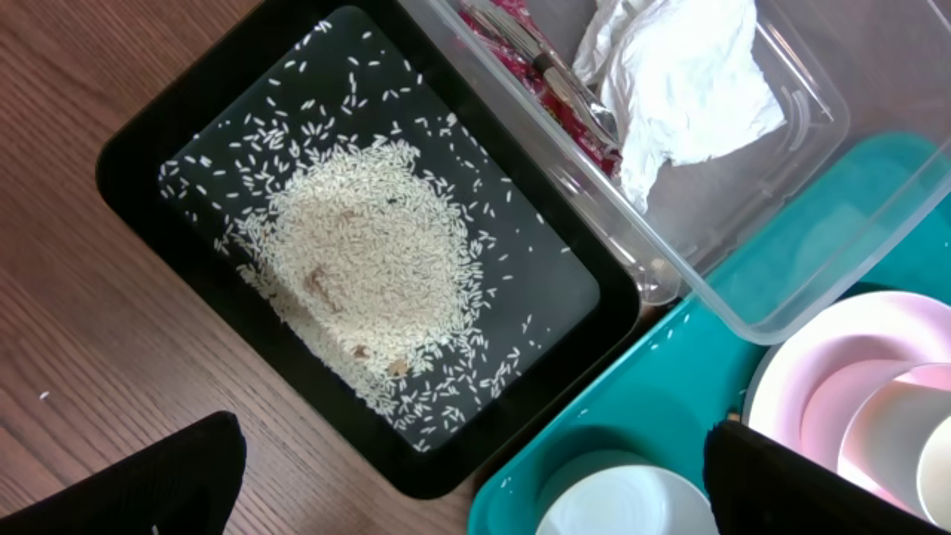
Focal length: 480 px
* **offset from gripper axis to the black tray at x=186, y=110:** left: 16.8 centimetres; up: 3.3 centimetres
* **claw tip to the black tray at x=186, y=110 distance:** 27.6 centimetres
